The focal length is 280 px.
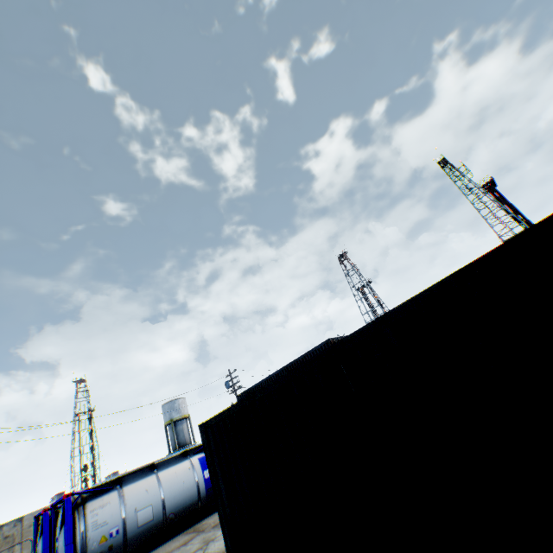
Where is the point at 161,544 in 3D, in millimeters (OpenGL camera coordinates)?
(-4684, -10893, -11227)

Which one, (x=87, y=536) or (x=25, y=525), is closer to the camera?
(x=87, y=536)

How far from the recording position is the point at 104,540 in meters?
10.1

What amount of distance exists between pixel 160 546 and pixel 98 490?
3342mm

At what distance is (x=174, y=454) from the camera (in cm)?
1318

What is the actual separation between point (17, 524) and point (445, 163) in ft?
253

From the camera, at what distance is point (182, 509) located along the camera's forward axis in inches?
479

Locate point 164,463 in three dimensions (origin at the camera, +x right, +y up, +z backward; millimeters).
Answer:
(-5264, -8801, -13008)

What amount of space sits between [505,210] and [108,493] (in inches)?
2665

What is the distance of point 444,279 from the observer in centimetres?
352

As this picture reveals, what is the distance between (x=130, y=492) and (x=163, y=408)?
41.0 metres

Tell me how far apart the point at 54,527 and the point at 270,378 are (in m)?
14.8

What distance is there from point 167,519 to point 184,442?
3911 cm

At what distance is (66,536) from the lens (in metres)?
9.60

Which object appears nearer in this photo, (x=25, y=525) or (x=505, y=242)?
(x=505, y=242)

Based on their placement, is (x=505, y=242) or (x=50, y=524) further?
(x=50, y=524)

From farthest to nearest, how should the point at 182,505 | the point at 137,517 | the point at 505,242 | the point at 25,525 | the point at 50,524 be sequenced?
1. the point at 25,525
2. the point at 50,524
3. the point at 182,505
4. the point at 137,517
5. the point at 505,242

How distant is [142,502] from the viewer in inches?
448

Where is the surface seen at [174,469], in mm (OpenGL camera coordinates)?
(-4722, -8981, -12859)

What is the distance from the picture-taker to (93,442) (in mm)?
75688

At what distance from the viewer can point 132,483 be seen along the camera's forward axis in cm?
1170

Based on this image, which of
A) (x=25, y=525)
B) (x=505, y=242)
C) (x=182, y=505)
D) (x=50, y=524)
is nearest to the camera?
(x=505, y=242)

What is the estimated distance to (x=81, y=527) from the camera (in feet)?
32.7
